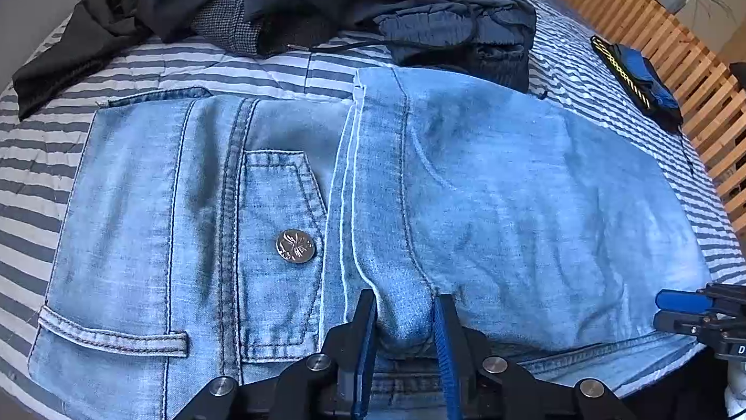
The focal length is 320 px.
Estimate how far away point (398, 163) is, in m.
0.16
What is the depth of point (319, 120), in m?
0.18
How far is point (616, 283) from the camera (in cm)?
17.8
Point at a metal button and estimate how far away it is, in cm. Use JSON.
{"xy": [295, 245], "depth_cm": 14.1}
